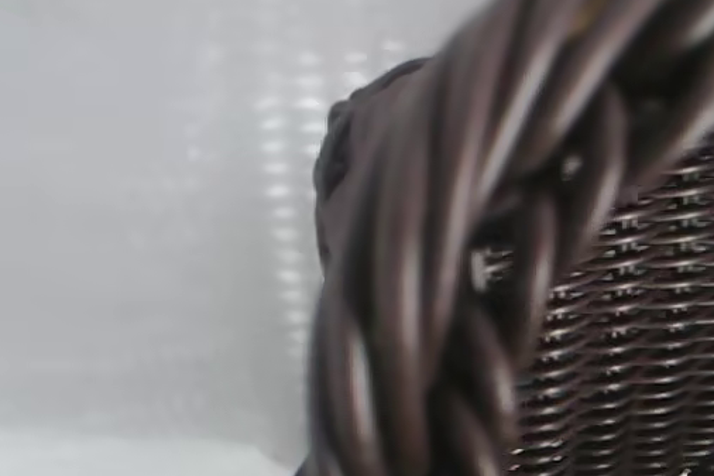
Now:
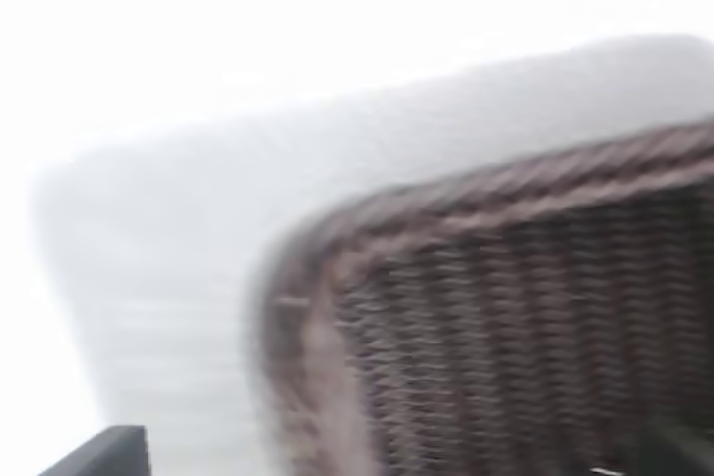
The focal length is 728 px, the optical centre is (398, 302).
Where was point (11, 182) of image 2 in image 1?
out of view
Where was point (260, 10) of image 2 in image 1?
out of view
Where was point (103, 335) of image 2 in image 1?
out of view
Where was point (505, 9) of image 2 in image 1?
out of view
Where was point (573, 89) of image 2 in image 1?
out of view
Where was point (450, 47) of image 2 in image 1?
out of view
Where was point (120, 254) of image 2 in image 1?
out of view
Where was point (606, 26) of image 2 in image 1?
out of view
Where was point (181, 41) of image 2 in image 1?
out of view
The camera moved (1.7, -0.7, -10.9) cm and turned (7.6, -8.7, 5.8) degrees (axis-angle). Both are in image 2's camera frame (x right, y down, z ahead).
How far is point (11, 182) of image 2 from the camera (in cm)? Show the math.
Match in image 1: out of view, so can't triangulate
Depth by eye ≈ 27.0 cm
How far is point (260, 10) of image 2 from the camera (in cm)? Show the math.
Match in image 1: out of view, so can't triangulate
Depth by eye ≈ 27.9 cm
